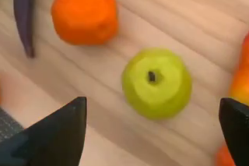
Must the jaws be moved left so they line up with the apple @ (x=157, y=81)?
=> No
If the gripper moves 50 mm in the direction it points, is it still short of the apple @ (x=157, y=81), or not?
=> Yes
